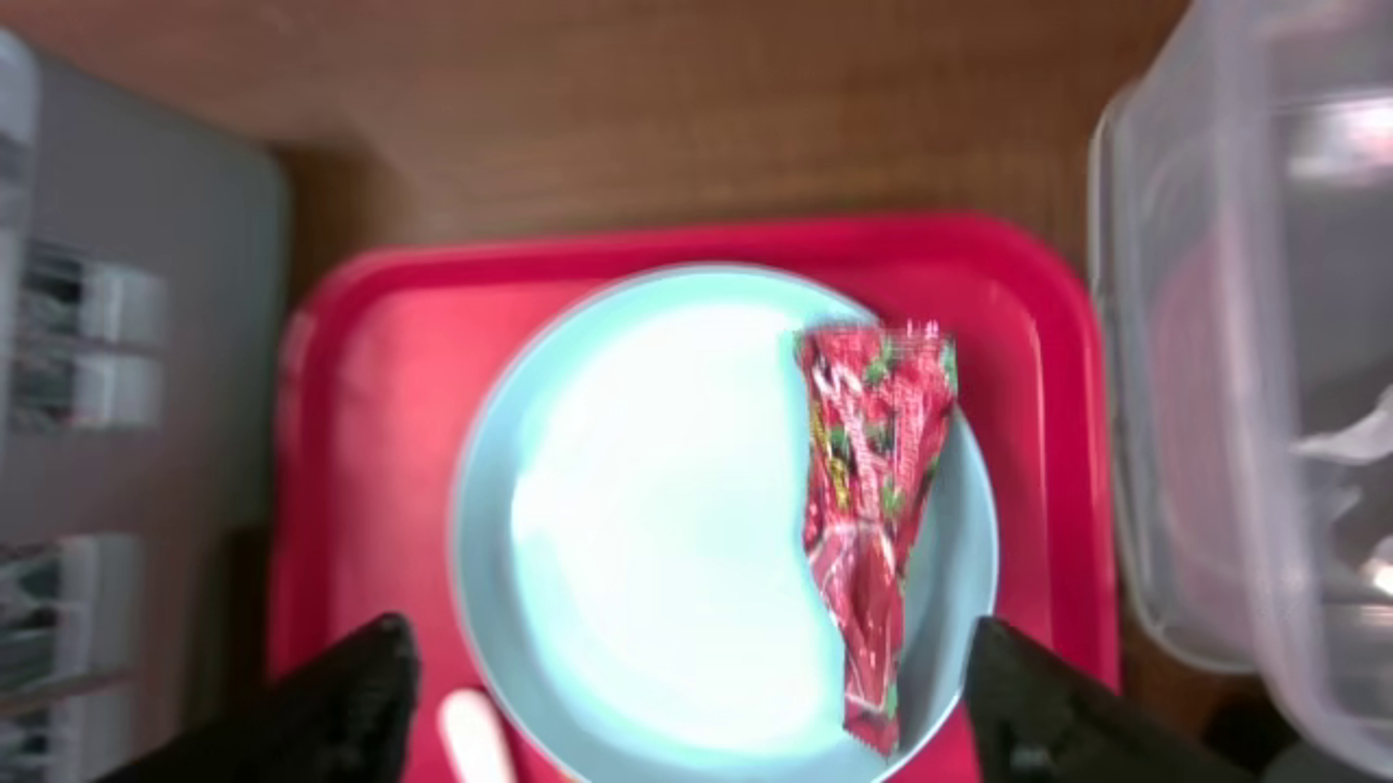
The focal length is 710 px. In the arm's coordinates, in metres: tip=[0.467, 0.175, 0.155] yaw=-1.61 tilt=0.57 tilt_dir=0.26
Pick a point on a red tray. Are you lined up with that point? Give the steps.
Red tray: at (414, 327)
Where the gripper would land: (774, 538)
Offset right in the picture ≈ -0.146 m
Offset up in the picture ≈ 0.080 m
Picture right, in the arm's axes = (cos(yaw), sin(yaw)) = (cos(-1.61), sin(-1.61)) = (-0.039, -0.999)
Picture up, in the arm's axes = (-sin(yaw), cos(yaw)) = (0.999, -0.039)
Move = offset right × picture right + offset up × picture up = -0.146 × (-0.039, -0.999) + 0.080 × (0.999, -0.039) = (0.086, 0.143) m
New position = tip + move = (0.467, 0.175) + (0.086, 0.143) = (0.553, 0.318) m
Distance to move = √(0.086² + 0.143²) = 0.167 m
Lined up (within 0.02 m)? 0.167 ≥ 0.02, so no
